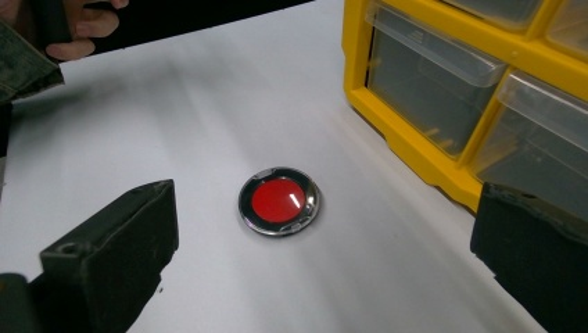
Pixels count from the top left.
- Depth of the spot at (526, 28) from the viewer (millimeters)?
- Approximately 150 mm.
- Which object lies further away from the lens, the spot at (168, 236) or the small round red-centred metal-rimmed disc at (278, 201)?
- Probably the small round red-centred metal-rimmed disc at (278, 201).
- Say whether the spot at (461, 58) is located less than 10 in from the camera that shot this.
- Yep
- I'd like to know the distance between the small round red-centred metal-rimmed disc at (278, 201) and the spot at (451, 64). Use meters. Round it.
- About 0.15 m apart.
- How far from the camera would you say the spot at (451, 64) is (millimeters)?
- Roughly 183 mm from the viewpoint.
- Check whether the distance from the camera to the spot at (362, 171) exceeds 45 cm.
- Nope
